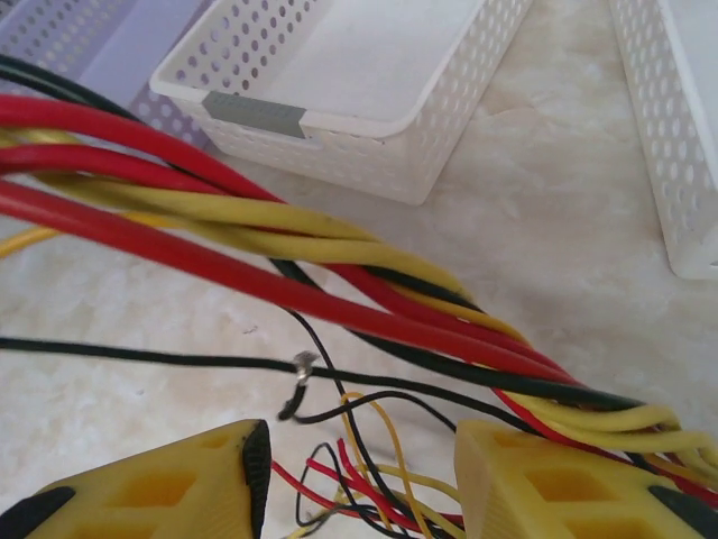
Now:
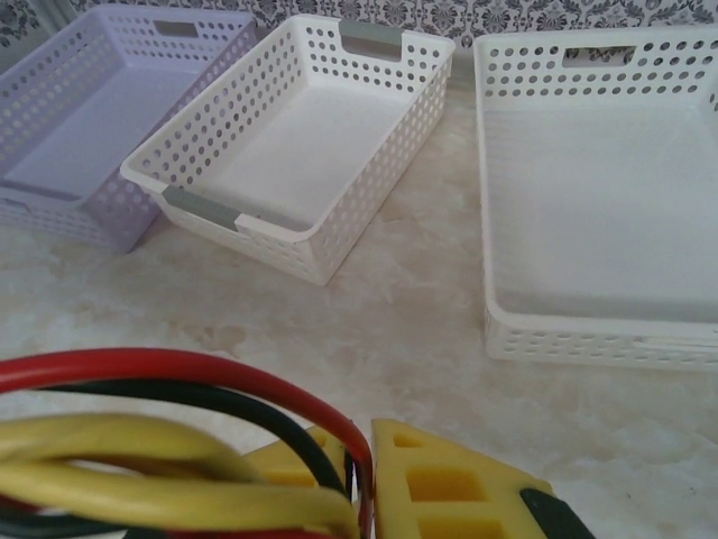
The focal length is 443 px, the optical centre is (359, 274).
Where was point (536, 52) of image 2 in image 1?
out of view
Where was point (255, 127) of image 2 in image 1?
[307, 23]
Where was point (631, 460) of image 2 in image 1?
out of view
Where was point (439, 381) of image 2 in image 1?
[603, 316]
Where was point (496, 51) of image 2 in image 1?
out of view
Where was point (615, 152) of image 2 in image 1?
out of view
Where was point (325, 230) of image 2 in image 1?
[424, 121]
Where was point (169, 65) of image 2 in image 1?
out of view
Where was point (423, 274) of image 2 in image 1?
[556, 175]
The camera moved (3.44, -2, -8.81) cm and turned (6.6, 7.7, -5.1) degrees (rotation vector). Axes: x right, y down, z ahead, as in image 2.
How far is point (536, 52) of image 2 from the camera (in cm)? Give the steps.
In image 1: out of view, so can't triangulate
Depth by eye ≈ 45.0 cm
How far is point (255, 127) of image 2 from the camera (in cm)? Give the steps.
In image 1: (307, 23)
Lens distortion: small
Corrected for the turn = (307, 23) rotated by (-6.6, -7.7, 5.1) degrees = (270, 76)
Parallax in y = 76 − 127 = -51 px
Pixels from centre = 76 − 274 = -198 px
Depth = (focal length × move down − pixels from centre × move ahead) ÷ parallax = (443 × (-2) − (-198) × (-8.81)) ÷ (-51) = (-886 − 1744.38) ÷ (-51) = -2630.38 ÷ (-51) = 51.6 cm
